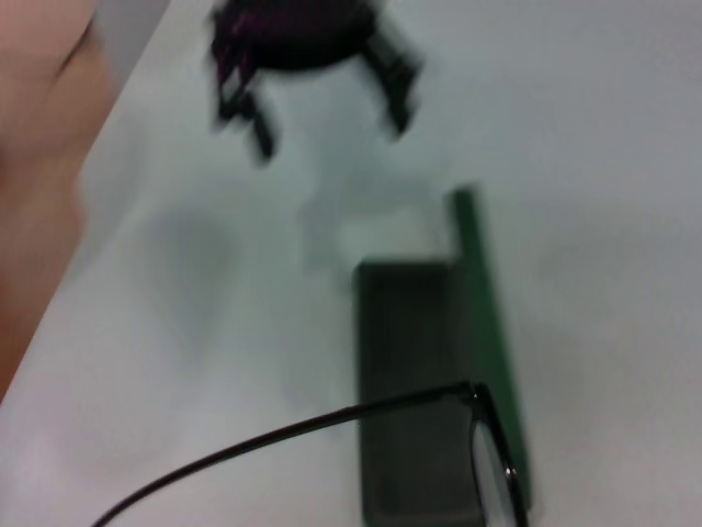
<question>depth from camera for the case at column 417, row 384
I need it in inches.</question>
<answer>~14 inches.</answer>
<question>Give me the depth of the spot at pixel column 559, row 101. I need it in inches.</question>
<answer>~21 inches.</answer>
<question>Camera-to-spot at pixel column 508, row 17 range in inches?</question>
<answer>~23 inches.</answer>
